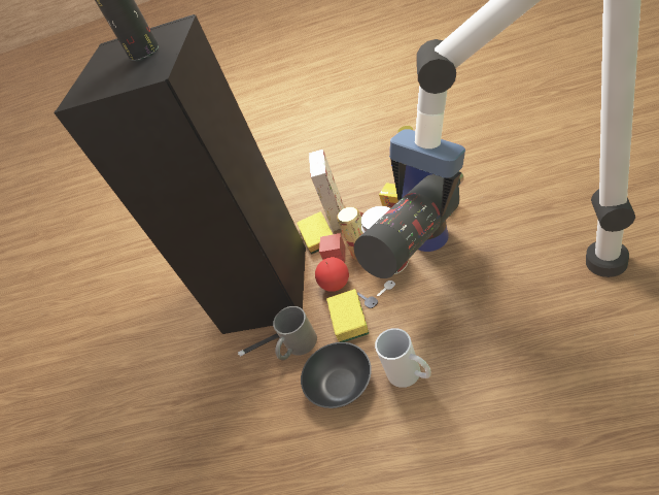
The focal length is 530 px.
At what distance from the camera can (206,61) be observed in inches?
37.24

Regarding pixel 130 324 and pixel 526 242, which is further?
pixel 130 324

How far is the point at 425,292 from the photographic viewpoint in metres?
1.16

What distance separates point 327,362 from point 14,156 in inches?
74.30

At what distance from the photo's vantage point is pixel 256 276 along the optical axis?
43.18 inches

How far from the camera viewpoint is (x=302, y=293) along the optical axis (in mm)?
1250

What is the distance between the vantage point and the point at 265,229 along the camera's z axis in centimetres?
107.9

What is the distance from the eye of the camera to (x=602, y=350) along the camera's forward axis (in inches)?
37.68

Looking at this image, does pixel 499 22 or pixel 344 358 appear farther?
pixel 344 358

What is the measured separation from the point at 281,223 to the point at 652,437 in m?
0.80

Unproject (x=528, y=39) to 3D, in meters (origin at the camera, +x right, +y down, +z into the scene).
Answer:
(0.644, -0.671, 1.721)

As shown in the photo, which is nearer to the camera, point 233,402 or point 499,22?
point 499,22

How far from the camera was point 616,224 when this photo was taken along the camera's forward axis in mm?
954

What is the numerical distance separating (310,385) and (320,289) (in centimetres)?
26.1

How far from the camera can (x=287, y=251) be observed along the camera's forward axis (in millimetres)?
1203

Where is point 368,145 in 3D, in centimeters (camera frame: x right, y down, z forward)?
(11.5, -30.2, 158.3)

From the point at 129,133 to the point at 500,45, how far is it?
134.5cm

